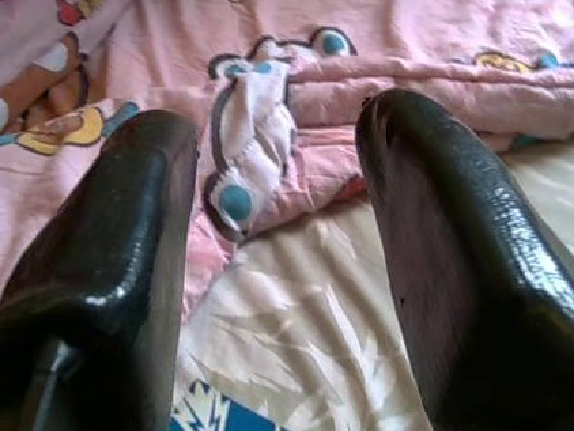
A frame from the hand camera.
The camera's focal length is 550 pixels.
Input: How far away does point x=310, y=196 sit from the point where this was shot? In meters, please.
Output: Approximately 0.465 meters
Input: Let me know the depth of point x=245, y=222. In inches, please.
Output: Approximately 17.3 inches
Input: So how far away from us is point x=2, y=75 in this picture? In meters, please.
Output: Approximately 0.538 meters
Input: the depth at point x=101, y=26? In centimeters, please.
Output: Approximately 61.5 centimeters
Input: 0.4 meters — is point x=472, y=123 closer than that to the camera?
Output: No
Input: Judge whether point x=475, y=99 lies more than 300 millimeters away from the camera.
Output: Yes
